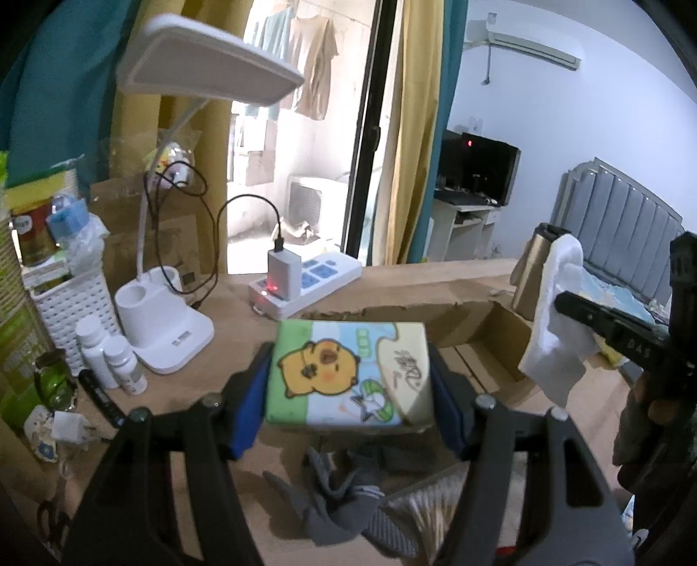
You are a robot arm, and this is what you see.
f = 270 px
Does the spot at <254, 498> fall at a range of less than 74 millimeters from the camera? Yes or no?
no
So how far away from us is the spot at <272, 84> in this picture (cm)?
15.5 centimeters
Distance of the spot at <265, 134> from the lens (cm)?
197.2 centimeters
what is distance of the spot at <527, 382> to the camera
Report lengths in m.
0.205 meters
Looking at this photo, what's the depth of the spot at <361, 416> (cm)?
8.4 centimeters
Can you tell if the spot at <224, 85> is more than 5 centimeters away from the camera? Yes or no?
yes
